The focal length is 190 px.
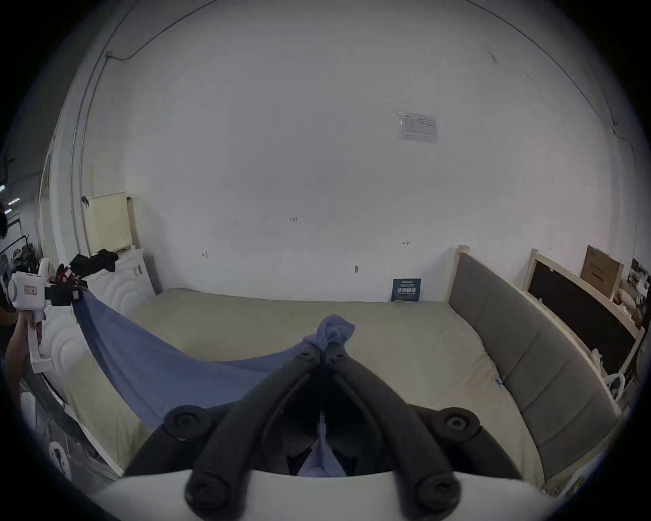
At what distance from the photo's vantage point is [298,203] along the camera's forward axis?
0.968 metres

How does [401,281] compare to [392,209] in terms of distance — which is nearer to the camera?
[392,209]

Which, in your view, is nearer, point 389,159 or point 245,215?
point 389,159

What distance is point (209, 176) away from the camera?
93.9 centimetres

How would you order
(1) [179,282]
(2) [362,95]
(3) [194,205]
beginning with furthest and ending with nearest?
1. (1) [179,282]
2. (3) [194,205]
3. (2) [362,95]

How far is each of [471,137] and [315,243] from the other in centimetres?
112.0

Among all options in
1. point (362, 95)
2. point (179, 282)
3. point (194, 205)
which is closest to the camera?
point (362, 95)

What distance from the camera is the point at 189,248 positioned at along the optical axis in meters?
1.114

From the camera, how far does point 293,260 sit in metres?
1.078

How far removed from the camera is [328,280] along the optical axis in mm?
1104

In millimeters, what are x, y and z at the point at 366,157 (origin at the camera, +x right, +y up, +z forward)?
(205, 514, 861)

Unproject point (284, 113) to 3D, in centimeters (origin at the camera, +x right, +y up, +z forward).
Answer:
(-21.4, 76.7, 80.1)

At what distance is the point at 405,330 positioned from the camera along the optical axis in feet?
2.641

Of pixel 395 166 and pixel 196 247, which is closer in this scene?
pixel 395 166

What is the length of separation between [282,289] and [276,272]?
0.379 feet

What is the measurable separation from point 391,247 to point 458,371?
0.697 meters

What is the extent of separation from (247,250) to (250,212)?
8.85 inches

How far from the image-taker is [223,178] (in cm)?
94.0

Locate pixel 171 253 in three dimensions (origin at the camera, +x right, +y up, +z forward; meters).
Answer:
(-1.157, 0.053, 1.145)

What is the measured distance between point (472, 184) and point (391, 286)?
77.9cm

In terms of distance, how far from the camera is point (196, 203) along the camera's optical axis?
1.000m

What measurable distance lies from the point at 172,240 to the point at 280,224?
2.861 feet

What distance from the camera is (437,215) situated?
0.924 meters
